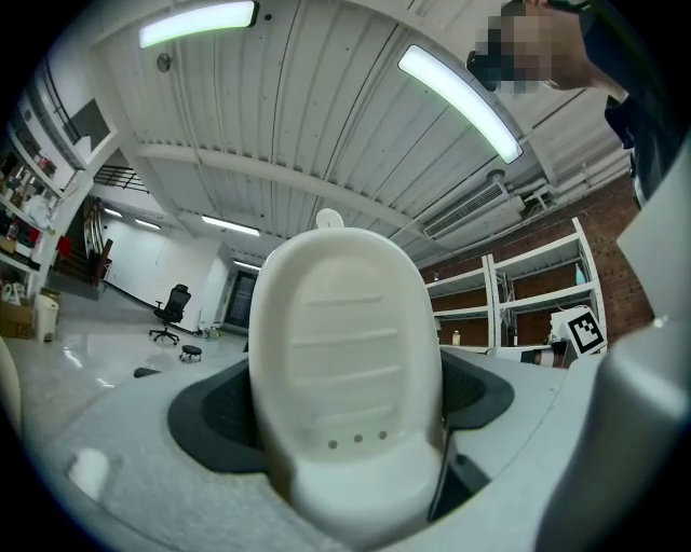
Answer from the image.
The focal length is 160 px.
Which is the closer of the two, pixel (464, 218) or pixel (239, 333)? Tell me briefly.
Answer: Between pixel (239, 333) and pixel (464, 218), the nearer to the camera turns out to be pixel (464, 218).
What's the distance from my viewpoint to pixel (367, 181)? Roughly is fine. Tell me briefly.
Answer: Pixel (367, 181) is at a depth of 1.9 m.
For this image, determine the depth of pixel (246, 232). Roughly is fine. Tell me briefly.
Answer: The camera is separated from pixel (246, 232) by 2.7 m.
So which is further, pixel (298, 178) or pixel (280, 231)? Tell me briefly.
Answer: Comparing pixel (280, 231) and pixel (298, 178), the more distant object is pixel (280, 231).
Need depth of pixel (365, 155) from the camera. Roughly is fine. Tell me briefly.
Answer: Pixel (365, 155) lies at roughly 1.6 m from the camera.
